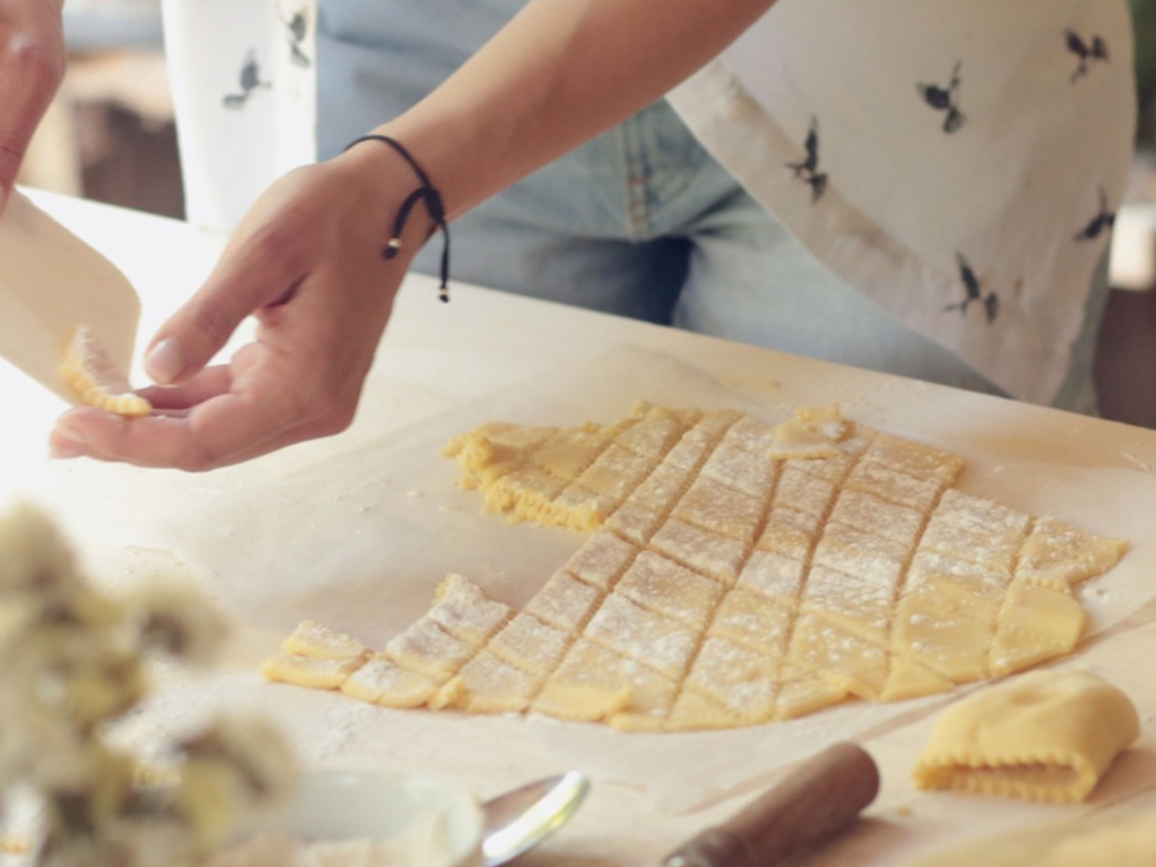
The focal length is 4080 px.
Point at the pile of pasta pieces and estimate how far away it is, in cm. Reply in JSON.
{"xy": [725, 579], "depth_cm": 162.0}
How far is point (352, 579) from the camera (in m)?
1.650
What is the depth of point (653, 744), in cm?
148.8
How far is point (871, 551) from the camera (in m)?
1.636
